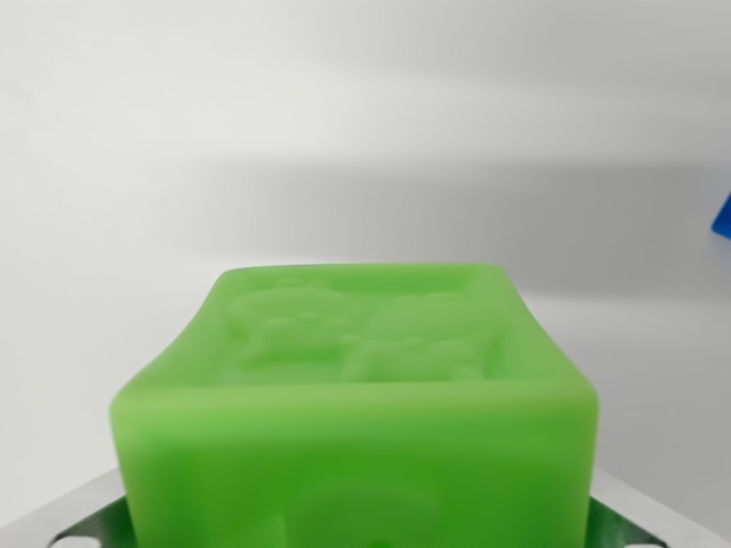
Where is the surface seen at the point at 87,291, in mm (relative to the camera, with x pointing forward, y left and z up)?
(260, 128, -7)

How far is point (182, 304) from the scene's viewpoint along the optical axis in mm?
261

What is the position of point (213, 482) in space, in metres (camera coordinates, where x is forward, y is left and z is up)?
(0.073, 0.020, -0.026)

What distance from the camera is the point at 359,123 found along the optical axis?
0.239m

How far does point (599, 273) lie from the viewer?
0.257 meters

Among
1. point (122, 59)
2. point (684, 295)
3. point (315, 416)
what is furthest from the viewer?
point (684, 295)

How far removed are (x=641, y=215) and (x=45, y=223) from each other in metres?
0.256

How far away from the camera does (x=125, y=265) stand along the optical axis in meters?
0.256

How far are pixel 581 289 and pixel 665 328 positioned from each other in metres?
0.043

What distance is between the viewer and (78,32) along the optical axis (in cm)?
22.9

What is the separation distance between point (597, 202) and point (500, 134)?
52mm

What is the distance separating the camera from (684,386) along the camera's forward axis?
10.69 inches

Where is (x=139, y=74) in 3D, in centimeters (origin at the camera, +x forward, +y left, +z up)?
(23.3, 9.4, 8.1)

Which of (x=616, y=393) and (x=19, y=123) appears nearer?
(x=19, y=123)

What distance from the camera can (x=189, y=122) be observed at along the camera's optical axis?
0.239 m

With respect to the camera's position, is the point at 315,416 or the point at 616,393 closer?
the point at 315,416

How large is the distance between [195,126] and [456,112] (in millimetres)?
107

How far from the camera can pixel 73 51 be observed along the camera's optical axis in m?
0.231

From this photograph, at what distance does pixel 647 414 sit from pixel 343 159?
18.6 centimetres

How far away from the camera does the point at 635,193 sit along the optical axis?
9.71 inches

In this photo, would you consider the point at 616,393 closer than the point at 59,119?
No

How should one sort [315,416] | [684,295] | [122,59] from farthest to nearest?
[684,295] > [122,59] > [315,416]

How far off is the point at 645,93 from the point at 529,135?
0.158 ft
